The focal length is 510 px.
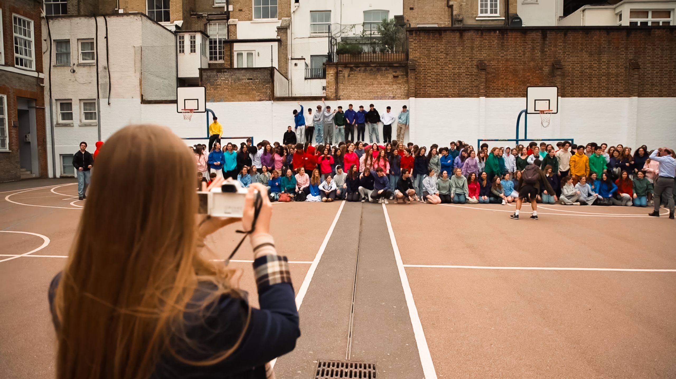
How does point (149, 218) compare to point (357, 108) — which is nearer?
point (149, 218)

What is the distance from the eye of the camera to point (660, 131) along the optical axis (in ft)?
88.0

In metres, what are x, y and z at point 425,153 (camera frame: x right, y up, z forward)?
(4.02, 1.64, 23.28)

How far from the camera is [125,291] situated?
1420 mm

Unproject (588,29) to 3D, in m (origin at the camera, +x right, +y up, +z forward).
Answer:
(13.11, 8.35, 26.62)

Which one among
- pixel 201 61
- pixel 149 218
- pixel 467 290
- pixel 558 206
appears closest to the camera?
pixel 149 218

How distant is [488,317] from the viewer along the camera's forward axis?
5.84 m

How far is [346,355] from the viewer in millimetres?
4797

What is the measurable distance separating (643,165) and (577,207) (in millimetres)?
3145

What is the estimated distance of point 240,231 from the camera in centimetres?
178

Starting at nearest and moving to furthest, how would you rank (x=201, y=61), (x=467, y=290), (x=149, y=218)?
(x=149, y=218) < (x=467, y=290) < (x=201, y=61)

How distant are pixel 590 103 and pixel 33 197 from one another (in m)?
26.3

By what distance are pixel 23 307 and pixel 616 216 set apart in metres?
14.7

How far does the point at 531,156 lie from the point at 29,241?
1595 cm

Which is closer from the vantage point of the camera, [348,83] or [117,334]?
[117,334]

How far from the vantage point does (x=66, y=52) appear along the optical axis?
2989 cm

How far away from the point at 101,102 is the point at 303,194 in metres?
17.7

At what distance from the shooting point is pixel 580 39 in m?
26.7

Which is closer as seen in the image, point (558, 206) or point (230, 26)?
point (558, 206)

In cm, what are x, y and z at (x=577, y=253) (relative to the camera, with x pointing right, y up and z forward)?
(444, -118, 943)

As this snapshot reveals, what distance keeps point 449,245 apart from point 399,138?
56.4 feet

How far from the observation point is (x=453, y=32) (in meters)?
26.9

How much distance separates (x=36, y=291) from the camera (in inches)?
268
